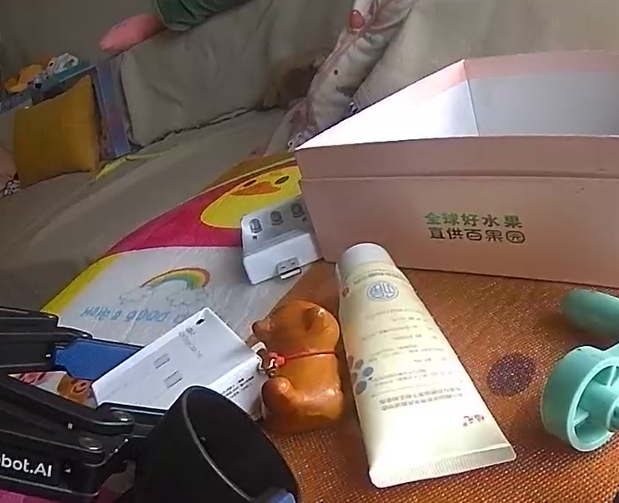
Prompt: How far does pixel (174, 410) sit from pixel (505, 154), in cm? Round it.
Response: Going straight from pixel (505, 154) to pixel (174, 410) covers 16 cm.

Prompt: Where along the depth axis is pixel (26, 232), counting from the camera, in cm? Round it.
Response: Measured from the camera, pixel (26, 232) is 124 cm away.

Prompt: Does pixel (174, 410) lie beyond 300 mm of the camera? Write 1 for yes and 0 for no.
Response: 0

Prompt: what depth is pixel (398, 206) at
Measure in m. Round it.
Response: From the viewpoint of this photo, pixel (398, 206) is 0.29 m away.

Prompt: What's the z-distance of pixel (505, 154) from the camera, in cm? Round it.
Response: Seen from the camera, pixel (505, 154) lies at a depth of 24 cm.

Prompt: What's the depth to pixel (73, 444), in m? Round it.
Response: Pixel (73, 444) sits 0.16 m from the camera.

